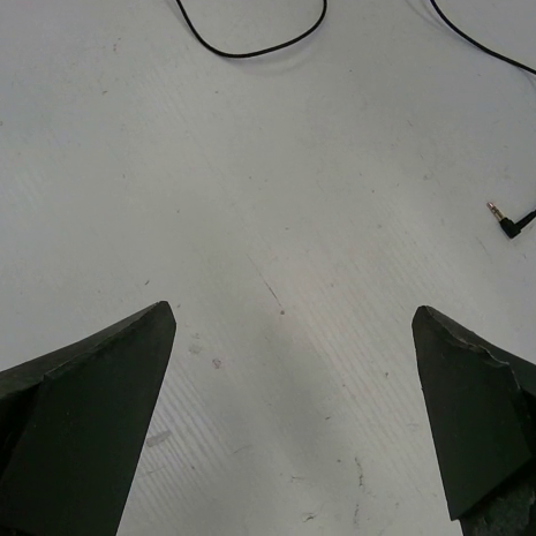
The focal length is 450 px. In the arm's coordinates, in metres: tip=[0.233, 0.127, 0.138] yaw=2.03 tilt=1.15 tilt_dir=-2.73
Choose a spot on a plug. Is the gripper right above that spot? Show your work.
Plug: at (505, 223)
Where the gripper would land: (276, 347)
Gap right in the image ~ 0.148 m
Gap up in the image ~ 0.082 m
Image right, in the arm's axes = (cos(yaw), sin(yaw)) = (cos(2.03), sin(2.03)) = (-0.443, 0.896)
Image up, in the arm's axes = (-sin(yaw), cos(yaw)) = (-0.896, -0.443)
Move = gap right * image right + gap up * image up = 0.148 * (-0.443, 0.896) + 0.082 * (-0.896, -0.443) = (-0.139, 0.096) m
Goal = tip + move = (0.233, 0.127) + (-0.139, 0.096) = (0.094, 0.223) m
Distance to move = sqrt((-0.139)**2 + 0.096**2) = 0.169 m
Lined up (within 0.02 m)? 0.169 >= 0.02, so no
